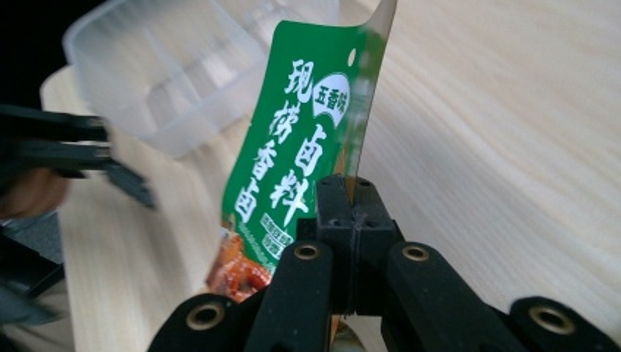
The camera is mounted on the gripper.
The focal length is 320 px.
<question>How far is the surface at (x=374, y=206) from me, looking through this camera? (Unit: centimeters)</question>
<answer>Approx. 8.8 centimeters.</answer>
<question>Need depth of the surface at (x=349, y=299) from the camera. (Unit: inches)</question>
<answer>Approx. 3.1 inches.</answer>
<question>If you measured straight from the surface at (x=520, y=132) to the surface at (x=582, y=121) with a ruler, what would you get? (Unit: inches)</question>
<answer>Approx. 1.7 inches.</answer>
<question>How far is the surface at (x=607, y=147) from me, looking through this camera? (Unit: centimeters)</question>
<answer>Approx. 22.7 centimeters.</answer>
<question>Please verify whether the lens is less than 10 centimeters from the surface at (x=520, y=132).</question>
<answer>No.</answer>
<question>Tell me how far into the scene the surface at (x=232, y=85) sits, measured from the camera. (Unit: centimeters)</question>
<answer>Approx. 27.7 centimeters.</answer>
